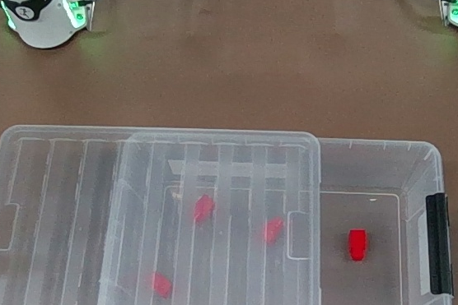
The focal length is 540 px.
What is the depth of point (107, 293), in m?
0.913
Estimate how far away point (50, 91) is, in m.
1.266
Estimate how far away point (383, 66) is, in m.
1.275
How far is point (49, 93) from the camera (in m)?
1.264
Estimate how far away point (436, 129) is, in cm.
121.2
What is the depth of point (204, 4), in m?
1.332
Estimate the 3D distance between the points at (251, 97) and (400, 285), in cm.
53.6
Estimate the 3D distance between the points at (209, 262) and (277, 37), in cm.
64.3
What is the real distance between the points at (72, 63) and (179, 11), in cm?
29.0
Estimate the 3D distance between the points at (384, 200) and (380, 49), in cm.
38.9
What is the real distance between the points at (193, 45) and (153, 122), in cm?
21.9
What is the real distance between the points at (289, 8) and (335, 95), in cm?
26.6
